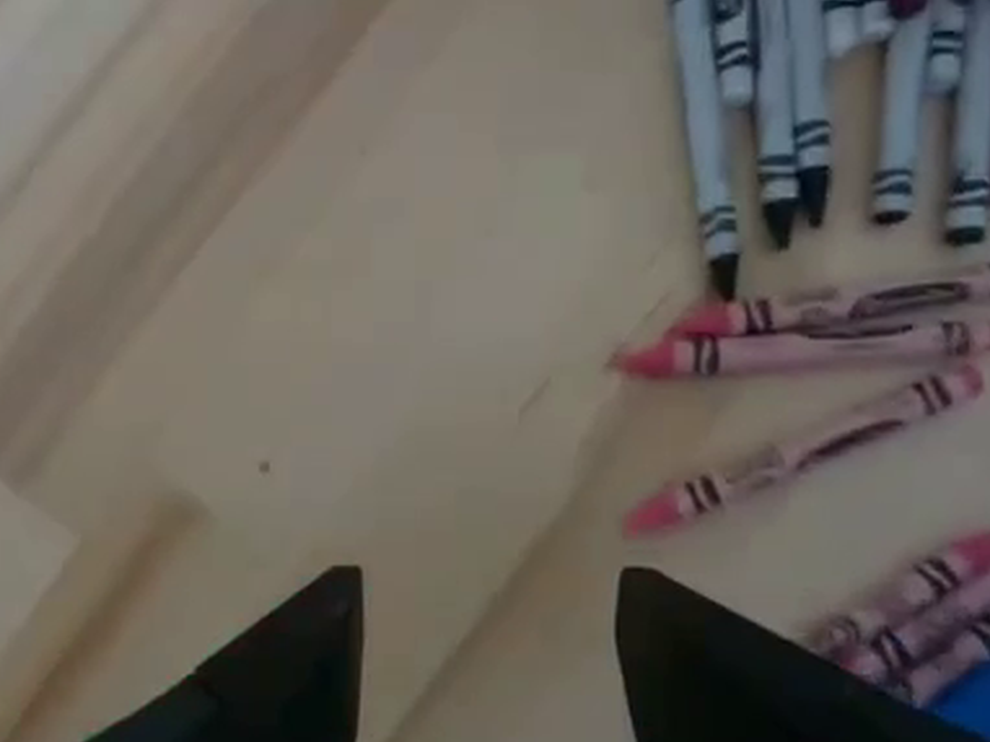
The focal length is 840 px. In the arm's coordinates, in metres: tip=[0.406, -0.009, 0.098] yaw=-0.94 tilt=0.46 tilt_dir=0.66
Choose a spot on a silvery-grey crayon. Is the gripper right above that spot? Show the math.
Silvery-grey crayon: at (706, 182)
Where the gripper would land: (469, 586)
Gap right in the picture ≈ 0.059 m
Gap up in the picture ≈ 0.098 m
Picture right, in the arm's axes = (cos(yaw), sin(yaw)) = (cos(-0.94), sin(-0.94)) = (0.590, -0.808)
Picture up, in the arm's axes = (-sin(yaw), cos(yaw)) = (0.808, 0.590)
Move = gap right · picture right + gap up · picture up = 0.059 · (0.590, -0.808) + 0.098 · (0.808, 0.590) = (0.114, 0.010) m
New position = tip + move = (0.406, -0.009) + (0.114, 0.010) = (0.520, 0.001) m
Length of the move = √(0.114² + 0.010²) = 0.114 m
Lined up (within 0.02 m)? 0.114 ≥ 0.02, so no
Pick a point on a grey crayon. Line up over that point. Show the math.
Grey crayon: at (975, 97)
Where the gripper would land: (469, 586)
Gap right in the picture ≈ 0.124 m
Gap up in the picture ≈ 0.117 m
Picture right, in the arm's axes = (cos(yaw), sin(yaw)) = (cos(-0.94), sin(-0.94)) = (0.590, -0.808)
Picture up, in the arm's axes = (-sin(yaw), cos(yaw)) = (0.808, 0.590)
Move = gap right · picture right + gap up · picture up = 0.124 · (0.590, -0.808) + 0.117 · (0.808, 0.590) = (0.168, -0.031) m
New position = tip + move = (0.406, -0.009) + (0.168, -0.031) = (0.574, -0.040) m
Length of the move = √(0.168² + (-0.031)²) = 0.171 m
Lined up before moving (within 0.02 m)? 0.171 ≥ 0.02, so no
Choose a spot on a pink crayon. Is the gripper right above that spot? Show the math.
Pink crayon: at (947, 390)
Where the gripper would land: (469, 586)
Gap right in the picture ≈ 0.116 m
Gap up in the picture ≈ 0.047 m
Picture right, in the arm's axes = (cos(yaw), sin(yaw)) = (cos(-0.94), sin(-0.94)) = (0.590, -0.808)
Picture up, in the arm's axes = (-sin(yaw), cos(yaw)) = (0.808, 0.590)
Move = gap right · picture right + gap up · picture up = 0.116 · (0.590, -0.808) + 0.047 · (0.808, 0.590) = (0.106, -0.066) m
New position = tip + move = (0.406, -0.009) + (0.106, -0.066) = (0.512, -0.075) m
Length of the move = √(0.106² + (-0.066)²) = 0.125 m
Lined up (within 0.02 m)? 0.125 ≥ 0.02, so no
